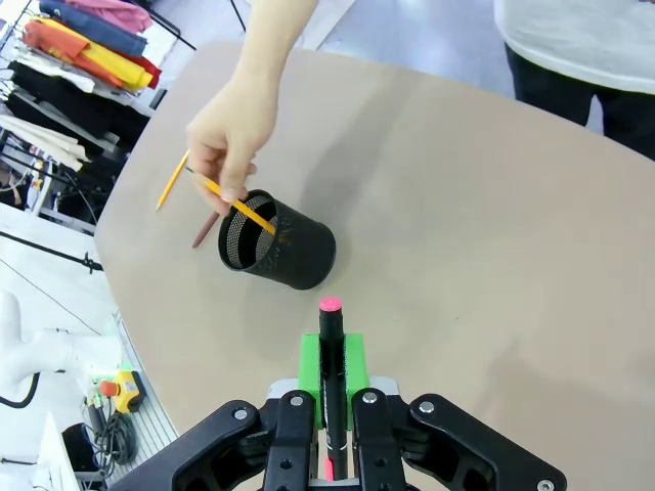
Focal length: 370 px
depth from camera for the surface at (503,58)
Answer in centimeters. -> approximately 137 cm
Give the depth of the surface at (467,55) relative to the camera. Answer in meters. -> approximately 1.47 m
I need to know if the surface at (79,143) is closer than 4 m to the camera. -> yes
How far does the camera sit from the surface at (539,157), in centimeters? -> approximately 30 cm
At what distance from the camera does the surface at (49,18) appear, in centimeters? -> approximately 111 cm
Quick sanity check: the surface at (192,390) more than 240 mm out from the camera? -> yes
